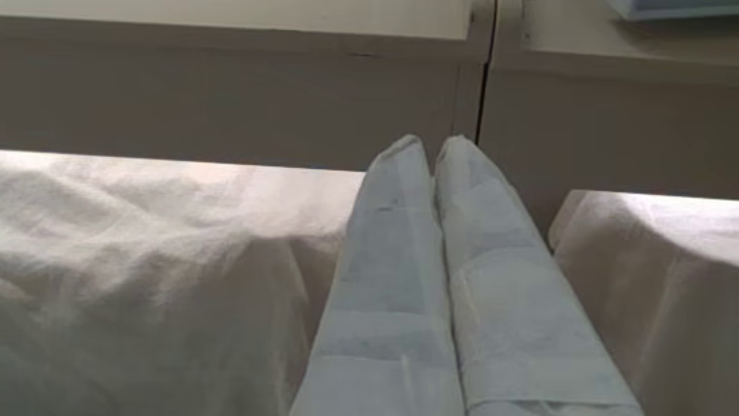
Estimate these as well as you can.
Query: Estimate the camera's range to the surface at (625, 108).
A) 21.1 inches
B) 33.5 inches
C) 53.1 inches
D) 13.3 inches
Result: A) 21.1 inches
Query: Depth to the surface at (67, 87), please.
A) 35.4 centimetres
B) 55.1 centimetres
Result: B) 55.1 centimetres
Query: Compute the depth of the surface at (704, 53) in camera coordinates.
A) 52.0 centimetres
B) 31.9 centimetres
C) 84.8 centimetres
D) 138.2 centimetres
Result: A) 52.0 centimetres
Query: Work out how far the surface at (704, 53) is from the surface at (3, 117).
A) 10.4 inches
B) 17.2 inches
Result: B) 17.2 inches
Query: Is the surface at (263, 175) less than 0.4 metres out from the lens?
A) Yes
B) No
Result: B) No
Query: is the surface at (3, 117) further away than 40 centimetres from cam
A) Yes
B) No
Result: A) Yes
